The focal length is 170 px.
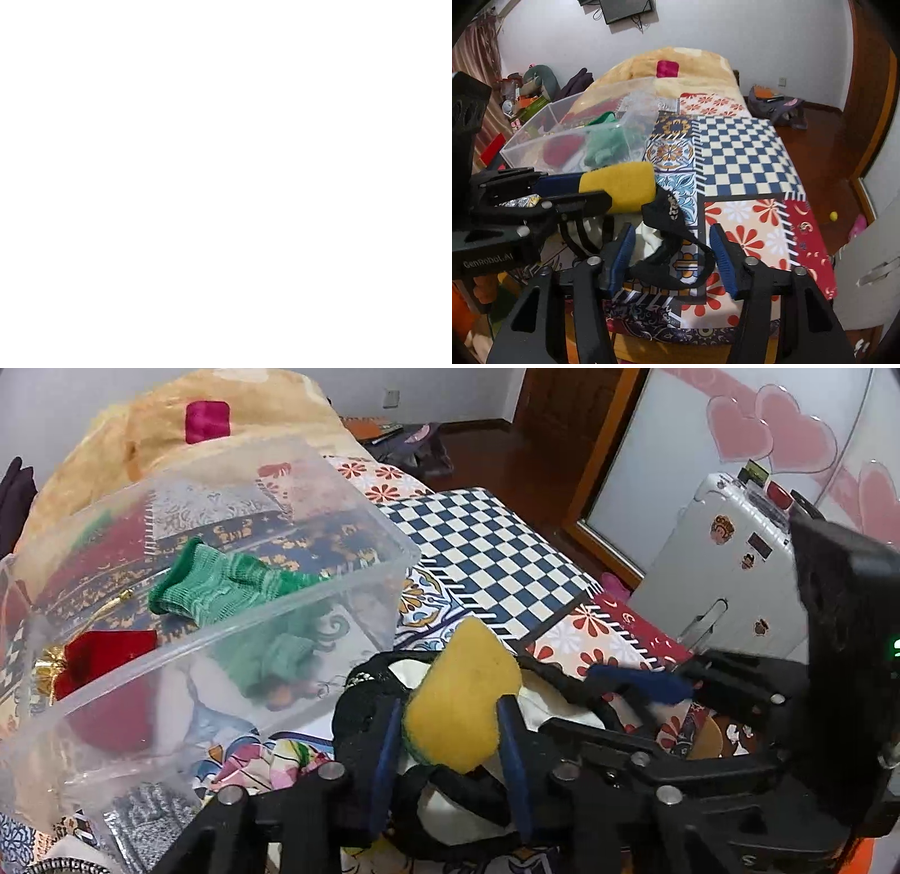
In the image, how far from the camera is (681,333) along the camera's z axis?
0.297 ft

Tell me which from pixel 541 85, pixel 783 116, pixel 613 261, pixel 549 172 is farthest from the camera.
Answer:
pixel 541 85

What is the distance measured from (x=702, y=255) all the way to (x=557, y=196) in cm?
12.0

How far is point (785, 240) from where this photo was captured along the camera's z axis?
0.419ft

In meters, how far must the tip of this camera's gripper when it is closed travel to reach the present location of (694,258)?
0.031

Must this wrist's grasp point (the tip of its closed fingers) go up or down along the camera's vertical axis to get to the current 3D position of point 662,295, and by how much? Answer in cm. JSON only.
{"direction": "down", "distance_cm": 4.8}

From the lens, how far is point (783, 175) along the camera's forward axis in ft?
0.572

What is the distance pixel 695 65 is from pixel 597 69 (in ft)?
3.975

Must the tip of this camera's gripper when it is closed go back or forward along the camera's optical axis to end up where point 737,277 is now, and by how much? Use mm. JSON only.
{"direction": "back", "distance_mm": 62}

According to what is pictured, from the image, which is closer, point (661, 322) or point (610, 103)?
point (661, 322)

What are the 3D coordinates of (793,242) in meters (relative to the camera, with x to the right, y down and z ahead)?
(0.114, 0.052, 0.125)

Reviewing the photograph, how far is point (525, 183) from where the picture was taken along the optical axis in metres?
0.112

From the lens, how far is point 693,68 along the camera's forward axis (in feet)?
1.824

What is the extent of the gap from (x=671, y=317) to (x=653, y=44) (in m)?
1.587

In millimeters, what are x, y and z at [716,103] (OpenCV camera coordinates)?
(119, -217, 411)

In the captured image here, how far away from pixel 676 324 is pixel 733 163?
0.177 meters

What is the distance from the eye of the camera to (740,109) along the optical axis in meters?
0.363

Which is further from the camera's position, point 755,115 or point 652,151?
point 755,115

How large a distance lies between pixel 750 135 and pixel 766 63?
1447 millimetres

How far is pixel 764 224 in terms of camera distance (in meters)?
0.143

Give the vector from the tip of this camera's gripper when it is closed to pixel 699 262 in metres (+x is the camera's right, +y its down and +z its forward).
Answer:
(0.022, 0.027, 0.002)

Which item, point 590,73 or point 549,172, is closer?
point 549,172

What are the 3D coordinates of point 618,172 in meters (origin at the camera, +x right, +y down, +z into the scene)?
(-0.043, -0.011, 0.136)

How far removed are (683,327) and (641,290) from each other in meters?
0.045

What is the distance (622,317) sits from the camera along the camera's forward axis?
0.336ft

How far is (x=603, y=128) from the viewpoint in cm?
14.7

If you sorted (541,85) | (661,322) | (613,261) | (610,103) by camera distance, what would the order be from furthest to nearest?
(541,85) > (610,103) > (661,322) > (613,261)
